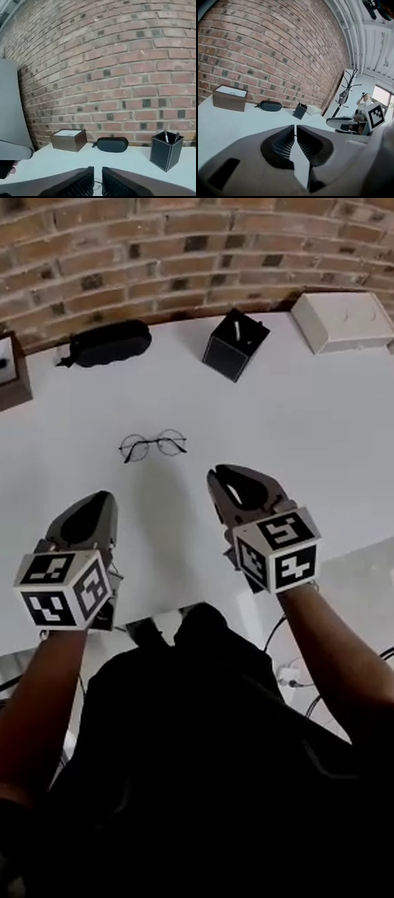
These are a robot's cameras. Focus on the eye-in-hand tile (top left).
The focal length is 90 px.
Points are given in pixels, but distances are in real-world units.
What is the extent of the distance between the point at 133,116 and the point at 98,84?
256 millimetres

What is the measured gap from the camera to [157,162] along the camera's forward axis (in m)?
0.261

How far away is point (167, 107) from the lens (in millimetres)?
402

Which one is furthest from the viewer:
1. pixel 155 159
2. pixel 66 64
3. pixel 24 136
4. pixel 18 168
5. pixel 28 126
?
pixel 28 126

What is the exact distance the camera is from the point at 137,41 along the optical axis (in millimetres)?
443

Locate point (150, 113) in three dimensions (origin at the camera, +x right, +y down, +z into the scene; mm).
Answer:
(262, 69, 433)

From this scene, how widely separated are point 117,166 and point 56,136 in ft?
1.265

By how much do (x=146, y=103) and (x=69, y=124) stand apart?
49.6cm

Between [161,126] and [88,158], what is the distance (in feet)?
1.332

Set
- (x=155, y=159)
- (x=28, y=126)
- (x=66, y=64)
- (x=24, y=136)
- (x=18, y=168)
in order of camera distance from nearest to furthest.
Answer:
(x=155, y=159) < (x=18, y=168) < (x=66, y=64) < (x=24, y=136) < (x=28, y=126)

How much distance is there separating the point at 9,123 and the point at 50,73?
0.517 metres

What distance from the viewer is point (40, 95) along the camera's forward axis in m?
0.698

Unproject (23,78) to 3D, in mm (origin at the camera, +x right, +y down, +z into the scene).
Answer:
(-693, -216, 776)

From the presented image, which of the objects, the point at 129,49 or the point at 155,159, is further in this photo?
the point at 129,49

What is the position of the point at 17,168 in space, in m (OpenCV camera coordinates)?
(-0.438, 0.343, 0.309)

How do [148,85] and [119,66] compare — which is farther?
[119,66]

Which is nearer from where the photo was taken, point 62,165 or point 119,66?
point 62,165

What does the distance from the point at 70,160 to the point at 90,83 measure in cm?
42.2

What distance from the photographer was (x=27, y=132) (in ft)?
2.256

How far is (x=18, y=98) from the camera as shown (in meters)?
0.686

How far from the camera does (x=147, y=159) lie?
1.037 ft

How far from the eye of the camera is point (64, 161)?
0.370m

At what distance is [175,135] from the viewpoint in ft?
0.896
